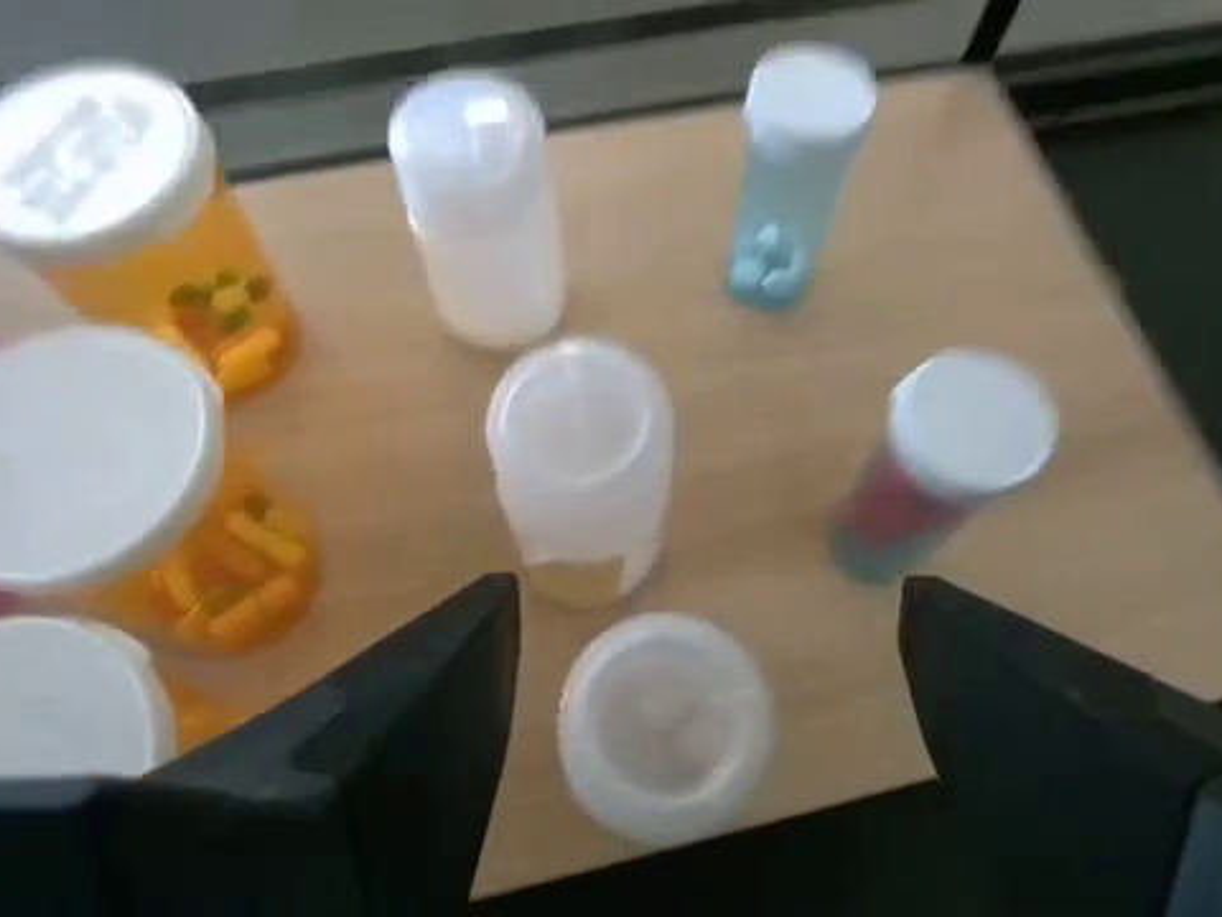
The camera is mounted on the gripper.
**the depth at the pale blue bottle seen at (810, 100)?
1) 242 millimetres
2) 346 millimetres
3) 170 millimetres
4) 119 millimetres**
3

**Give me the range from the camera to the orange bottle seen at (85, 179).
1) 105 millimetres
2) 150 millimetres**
2

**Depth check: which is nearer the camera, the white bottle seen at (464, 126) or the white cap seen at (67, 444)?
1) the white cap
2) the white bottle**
1

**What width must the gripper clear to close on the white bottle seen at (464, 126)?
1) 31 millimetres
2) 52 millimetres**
1

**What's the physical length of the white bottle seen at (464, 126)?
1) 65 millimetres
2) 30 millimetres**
1

